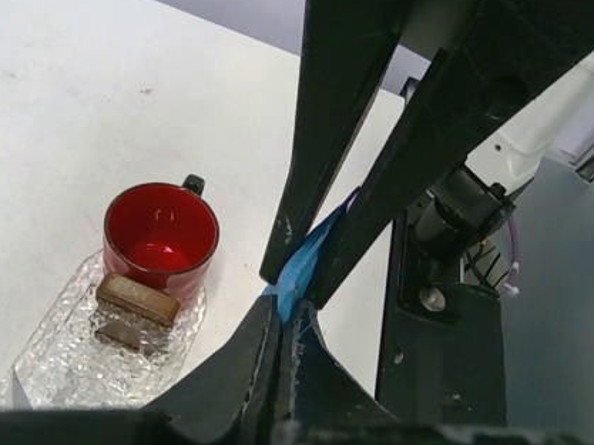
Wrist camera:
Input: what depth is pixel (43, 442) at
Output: 32mm.
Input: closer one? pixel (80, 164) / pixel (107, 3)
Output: It's pixel (80, 164).
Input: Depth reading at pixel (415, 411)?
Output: It's about 503mm away.
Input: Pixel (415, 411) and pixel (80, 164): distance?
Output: Roughly 402mm in a straight line.
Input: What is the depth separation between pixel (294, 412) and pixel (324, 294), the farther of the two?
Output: It's 76mm farther away.
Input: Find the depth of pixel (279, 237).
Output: Roughly 144mm.
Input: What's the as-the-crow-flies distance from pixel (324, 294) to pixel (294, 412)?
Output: Roughly 77mm in a straight line.
